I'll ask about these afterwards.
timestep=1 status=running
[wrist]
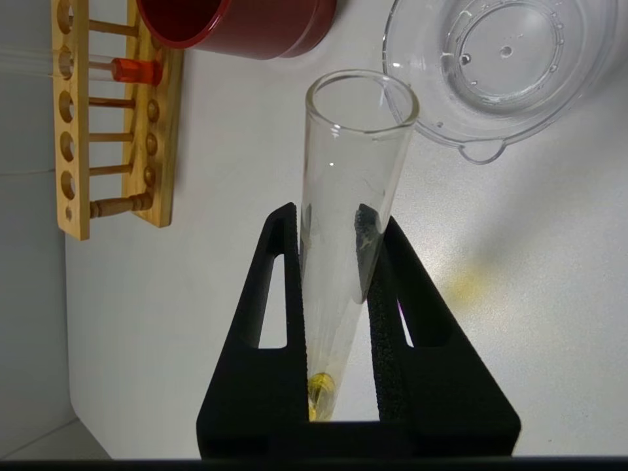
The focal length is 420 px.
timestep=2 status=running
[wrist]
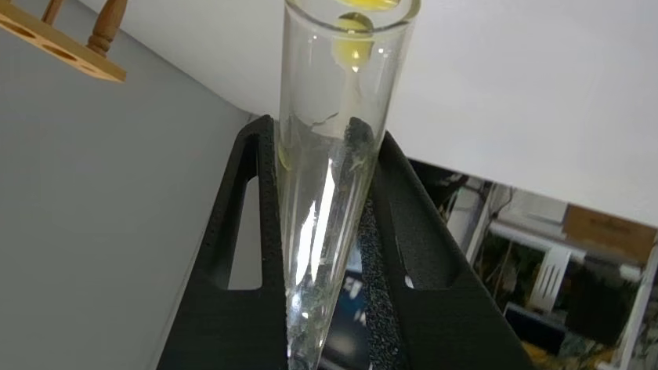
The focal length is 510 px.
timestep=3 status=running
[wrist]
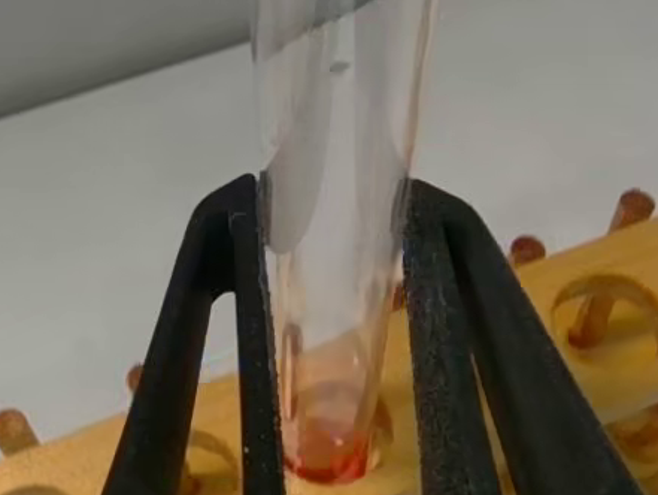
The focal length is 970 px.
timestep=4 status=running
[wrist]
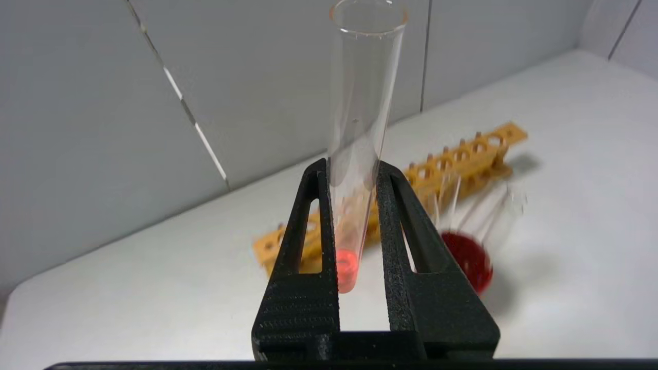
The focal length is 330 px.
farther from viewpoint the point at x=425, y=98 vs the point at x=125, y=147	the point at x=425, y=98
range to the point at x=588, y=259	0.424 m
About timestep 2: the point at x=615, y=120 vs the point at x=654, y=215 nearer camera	the point at x=615, y=120
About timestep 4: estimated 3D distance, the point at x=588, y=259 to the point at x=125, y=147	0.651 m
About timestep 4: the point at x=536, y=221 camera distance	0.470 m
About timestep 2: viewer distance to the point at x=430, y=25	0.282 m
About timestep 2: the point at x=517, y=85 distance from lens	0.320 m
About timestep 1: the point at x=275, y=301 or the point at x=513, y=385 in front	the point at x=513, y=385
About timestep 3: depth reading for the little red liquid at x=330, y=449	0.159 m
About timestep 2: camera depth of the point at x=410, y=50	0.325 m
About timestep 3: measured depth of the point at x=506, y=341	0.105 m
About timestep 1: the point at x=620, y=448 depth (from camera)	0.209 m
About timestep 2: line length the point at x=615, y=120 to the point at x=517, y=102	0.056 m
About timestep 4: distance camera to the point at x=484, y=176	0.523 m
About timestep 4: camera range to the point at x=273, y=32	0.455 m
